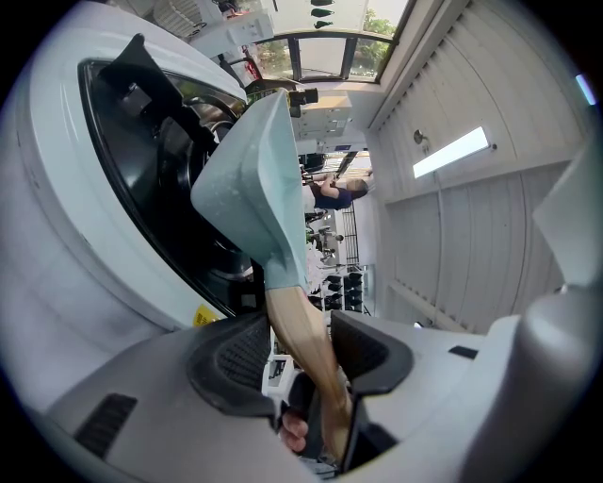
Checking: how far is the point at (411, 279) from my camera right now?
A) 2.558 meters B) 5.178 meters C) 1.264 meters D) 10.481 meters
A) 2.558 meters
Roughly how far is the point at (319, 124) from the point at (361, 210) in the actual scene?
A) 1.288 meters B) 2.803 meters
B) 2.803 meters
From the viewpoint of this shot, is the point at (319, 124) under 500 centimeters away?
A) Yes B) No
A) Yes
